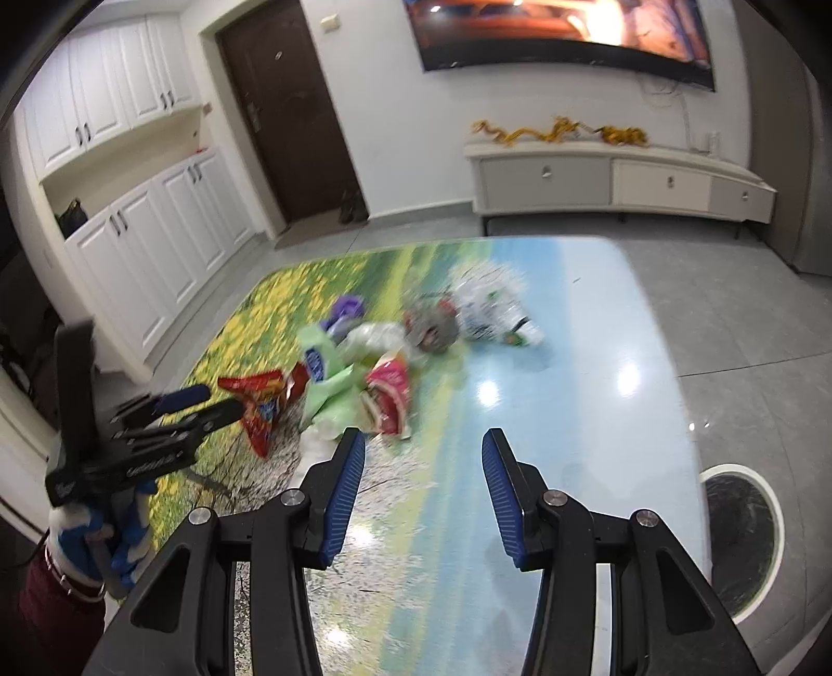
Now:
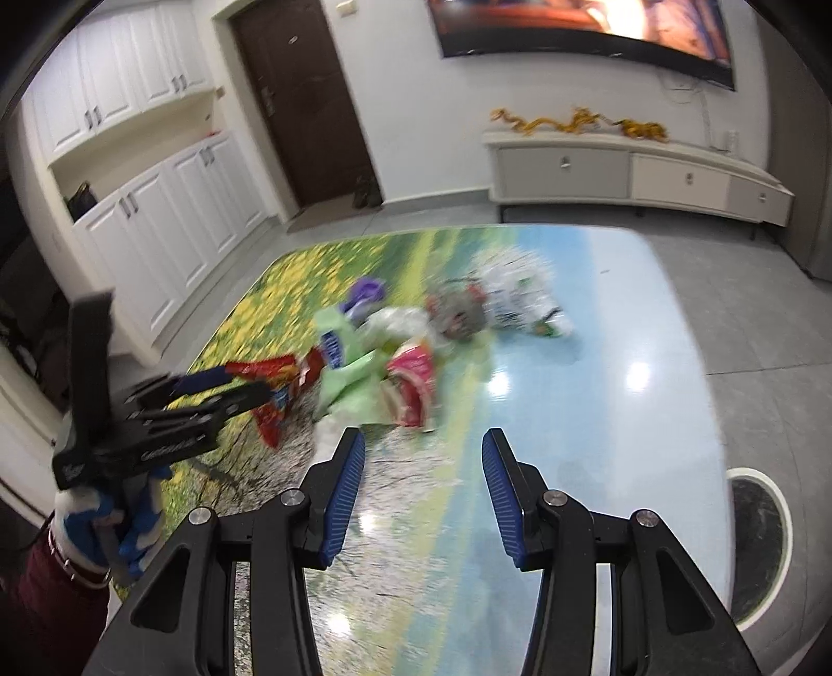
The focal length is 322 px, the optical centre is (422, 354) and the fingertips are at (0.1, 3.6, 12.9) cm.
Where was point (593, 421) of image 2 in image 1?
[564, 426]
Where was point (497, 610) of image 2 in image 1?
[471, 602]
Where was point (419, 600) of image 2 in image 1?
[400, 595]
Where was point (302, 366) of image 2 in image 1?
[288, 381]
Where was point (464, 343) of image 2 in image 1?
[438, 355]
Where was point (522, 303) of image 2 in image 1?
[493, 315]
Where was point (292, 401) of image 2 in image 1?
[279, 413]
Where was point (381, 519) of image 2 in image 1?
[362, 521]
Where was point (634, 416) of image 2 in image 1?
[607, 420]
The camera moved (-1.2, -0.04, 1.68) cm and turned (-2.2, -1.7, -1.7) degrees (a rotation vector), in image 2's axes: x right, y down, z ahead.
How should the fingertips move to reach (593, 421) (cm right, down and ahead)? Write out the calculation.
In image 1: (564, 426)
Lens distortion: too large to triangulate
Depth: about 19.7 cm
Right of the camera: about 11.8 cm
Down from the camera: about 4.6 cm
From the fingertips = (right, down, depth) - fingertips = (11.8, 4.6, 19.7) - (0.1, 3.6, 12.9) = (11.7, 1.0, 6.8) cm
Between the fingers? no
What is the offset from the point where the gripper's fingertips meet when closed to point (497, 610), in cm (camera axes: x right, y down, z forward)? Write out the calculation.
In image 1: (471, 602)
Lens distortion: too large to triangulate
Depth: about 13.3 cm
Right of the camera: about 4.1 cm
Down from the camera: about 14.2 cm
From the fingertips = (right, down, depth) - fingertips = (4.1, 14.2, 13.3) - (0.1, 3.6, 12.9) = (4.0, 10.6, 0.4) cm
Between the fingers? no
